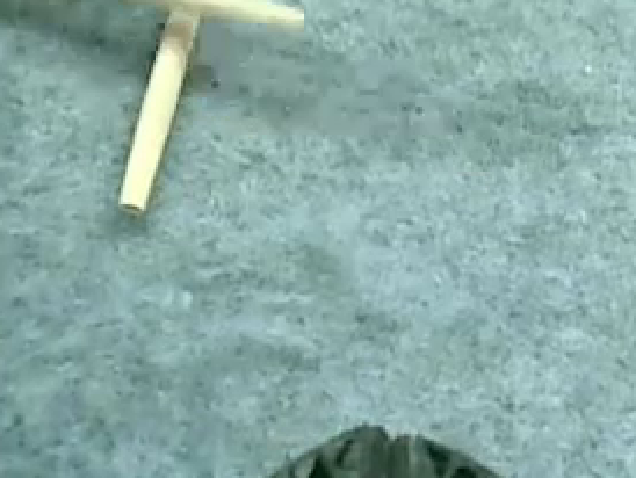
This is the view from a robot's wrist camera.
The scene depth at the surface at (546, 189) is 0.21 metres.
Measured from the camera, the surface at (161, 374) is 0.18 metres away.
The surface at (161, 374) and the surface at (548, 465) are 0.07 metres apart.
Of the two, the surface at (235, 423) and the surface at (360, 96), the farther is the surface at (360, 96).
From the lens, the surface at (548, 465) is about 0.18 metres away.
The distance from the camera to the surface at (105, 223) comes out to 0.19 metres.
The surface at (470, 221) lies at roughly 0.20 metres from the camera.
